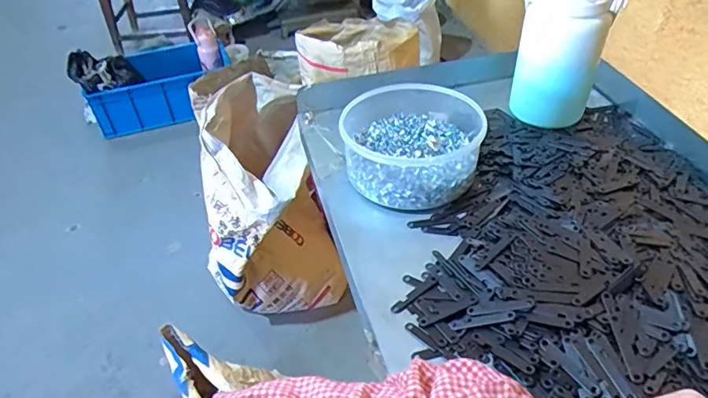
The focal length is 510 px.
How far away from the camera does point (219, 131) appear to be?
3.942 ft

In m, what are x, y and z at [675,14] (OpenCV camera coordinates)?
(0.896, -0.514, 1.413)

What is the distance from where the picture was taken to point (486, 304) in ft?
1.371

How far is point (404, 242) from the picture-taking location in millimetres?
491

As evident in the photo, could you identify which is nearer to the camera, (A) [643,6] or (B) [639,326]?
(B) [639,326]

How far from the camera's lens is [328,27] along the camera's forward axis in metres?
1.607

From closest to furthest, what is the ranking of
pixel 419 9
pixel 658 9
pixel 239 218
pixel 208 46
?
pixel 239 218 → pixel 658 9 → pixel 419 9 → pixel 208 46

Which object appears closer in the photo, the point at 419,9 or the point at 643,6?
the point at 643,6

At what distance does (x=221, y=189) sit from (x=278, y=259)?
36.0cm

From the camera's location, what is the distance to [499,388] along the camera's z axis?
0.294 metres

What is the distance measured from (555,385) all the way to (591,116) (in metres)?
0.398

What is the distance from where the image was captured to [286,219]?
137.3 cm

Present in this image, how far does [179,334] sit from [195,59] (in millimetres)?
1771

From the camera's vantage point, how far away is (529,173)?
1.798 feet

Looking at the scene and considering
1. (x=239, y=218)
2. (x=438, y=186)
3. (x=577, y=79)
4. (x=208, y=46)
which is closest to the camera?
(x=438, y=186)

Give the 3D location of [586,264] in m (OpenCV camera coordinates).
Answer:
(0.195, 0.055, 0.425)

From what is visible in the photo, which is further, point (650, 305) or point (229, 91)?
point (229, 91)

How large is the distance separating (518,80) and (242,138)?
822 mm

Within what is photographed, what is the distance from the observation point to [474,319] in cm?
41.1

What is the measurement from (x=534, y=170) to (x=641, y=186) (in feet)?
0.342

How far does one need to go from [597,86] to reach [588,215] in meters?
0.278

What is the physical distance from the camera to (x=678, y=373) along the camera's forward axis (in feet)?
1.196

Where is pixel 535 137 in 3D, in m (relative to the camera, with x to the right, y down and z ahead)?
(0.217, -0.074, 0.606)
